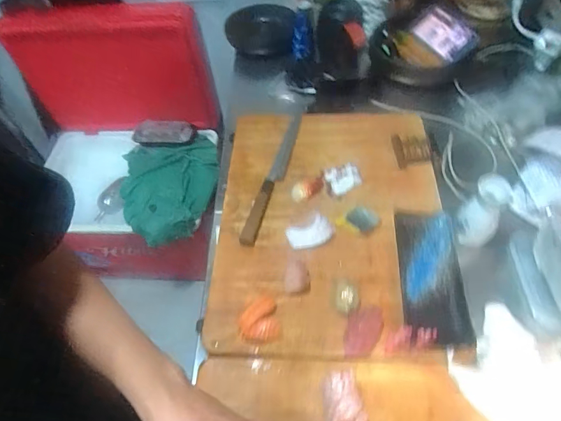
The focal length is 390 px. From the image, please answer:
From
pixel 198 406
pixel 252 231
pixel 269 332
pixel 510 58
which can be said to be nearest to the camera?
pixel 198 406

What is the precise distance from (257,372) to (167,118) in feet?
3.603

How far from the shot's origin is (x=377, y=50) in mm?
937

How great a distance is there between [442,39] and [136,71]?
0.944 metres

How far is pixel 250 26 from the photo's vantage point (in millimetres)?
1078

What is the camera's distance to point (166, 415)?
36.1 centimetres

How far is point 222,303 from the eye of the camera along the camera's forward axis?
0.584 m

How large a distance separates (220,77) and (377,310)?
878 mm

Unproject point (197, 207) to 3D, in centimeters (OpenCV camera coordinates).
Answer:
(-25.9, -0.9, 121.6)

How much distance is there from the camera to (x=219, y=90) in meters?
1.196

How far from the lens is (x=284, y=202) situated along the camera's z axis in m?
0.685

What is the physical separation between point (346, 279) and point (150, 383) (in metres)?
0.316

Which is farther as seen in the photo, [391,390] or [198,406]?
[391,390]

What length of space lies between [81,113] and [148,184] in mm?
509

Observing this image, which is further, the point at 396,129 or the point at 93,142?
the point at 93,142

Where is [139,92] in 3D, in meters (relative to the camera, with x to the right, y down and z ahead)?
(-0.496, -0.413, 1.363)

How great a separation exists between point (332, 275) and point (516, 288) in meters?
0.285

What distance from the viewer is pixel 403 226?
634mm

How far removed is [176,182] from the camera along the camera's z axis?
4.079 feet

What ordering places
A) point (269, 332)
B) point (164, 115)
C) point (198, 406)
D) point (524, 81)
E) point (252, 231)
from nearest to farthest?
point (198, 406) → point (269, 332) → point (252, 231) → point (524, 81) → point (164, 115)

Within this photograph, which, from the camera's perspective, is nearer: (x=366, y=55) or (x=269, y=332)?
(x=269, y=332)

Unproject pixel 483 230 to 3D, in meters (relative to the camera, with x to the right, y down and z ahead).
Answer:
(0.332, 0.033, 0.637)

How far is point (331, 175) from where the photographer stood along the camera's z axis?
2.317ft
